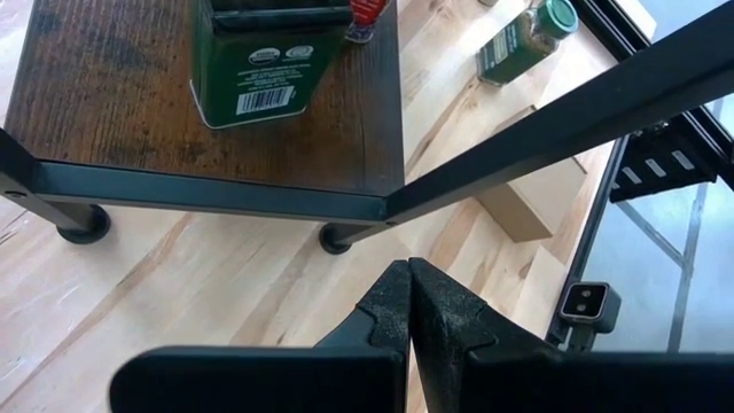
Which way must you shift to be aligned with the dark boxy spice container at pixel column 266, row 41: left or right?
Going by the photo, left.
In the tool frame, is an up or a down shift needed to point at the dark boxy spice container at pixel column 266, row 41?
The gripper should go up.
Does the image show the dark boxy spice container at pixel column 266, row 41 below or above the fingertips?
In the image, the dark boxy spice container at pixel column 266, row 41 is above the fingertips.
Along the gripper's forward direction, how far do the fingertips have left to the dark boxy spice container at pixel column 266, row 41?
64 millimeters or so.
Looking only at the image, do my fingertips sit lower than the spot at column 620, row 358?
No.
